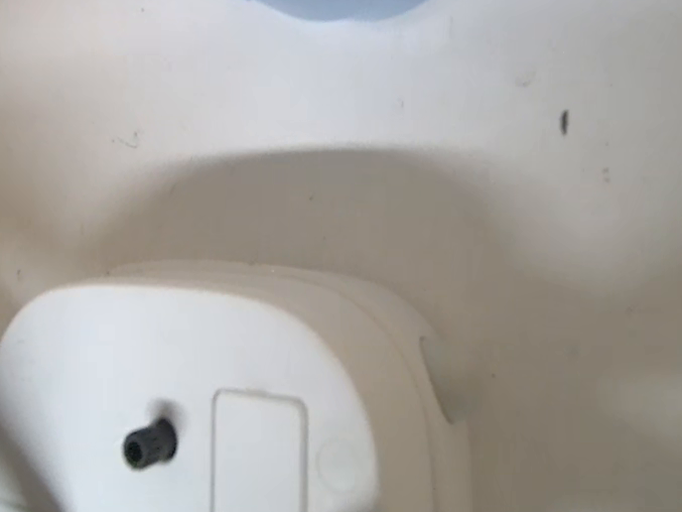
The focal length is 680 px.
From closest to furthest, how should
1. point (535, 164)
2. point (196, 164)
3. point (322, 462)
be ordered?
point (322, 462)
point (535, 164)
point (196, 164)

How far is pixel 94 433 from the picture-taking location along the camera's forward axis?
11.8 cm

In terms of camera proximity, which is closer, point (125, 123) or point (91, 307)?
point (91, 307)

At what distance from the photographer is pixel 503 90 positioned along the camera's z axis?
0.398ft

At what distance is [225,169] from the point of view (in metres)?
0.145

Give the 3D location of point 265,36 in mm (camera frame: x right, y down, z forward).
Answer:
(-16, -44, 141)

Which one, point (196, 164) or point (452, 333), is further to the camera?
point (196, 164)

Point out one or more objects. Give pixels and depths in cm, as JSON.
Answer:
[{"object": "cover", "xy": [258, 473], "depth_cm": 10.4}]

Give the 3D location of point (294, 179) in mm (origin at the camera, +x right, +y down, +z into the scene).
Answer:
(-10, -15, 138)

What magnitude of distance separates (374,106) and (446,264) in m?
0.032

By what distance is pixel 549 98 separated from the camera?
4.65 inches

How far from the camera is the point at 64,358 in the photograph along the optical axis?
121 millimetres

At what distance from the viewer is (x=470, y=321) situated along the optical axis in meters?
0.125

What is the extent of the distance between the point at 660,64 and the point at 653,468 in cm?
6.1

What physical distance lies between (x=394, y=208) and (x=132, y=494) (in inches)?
2.63

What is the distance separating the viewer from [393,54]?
13.0cm

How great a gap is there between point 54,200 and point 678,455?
14.4 cm

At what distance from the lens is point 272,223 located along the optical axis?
0.460 ft
